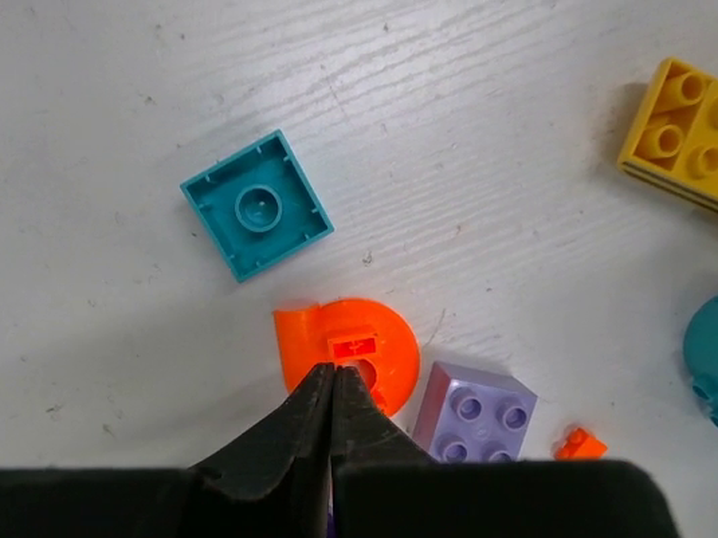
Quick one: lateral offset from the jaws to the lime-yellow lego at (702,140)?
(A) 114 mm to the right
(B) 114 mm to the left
A

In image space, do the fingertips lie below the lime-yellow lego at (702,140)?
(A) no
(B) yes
B

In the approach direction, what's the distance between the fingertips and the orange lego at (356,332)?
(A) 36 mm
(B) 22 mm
B

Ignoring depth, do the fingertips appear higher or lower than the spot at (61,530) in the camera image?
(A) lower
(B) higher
B

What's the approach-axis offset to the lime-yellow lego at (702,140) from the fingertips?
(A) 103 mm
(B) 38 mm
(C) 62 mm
C

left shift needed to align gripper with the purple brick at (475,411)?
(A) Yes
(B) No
B

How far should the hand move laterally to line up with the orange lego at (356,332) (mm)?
7 mm to the right

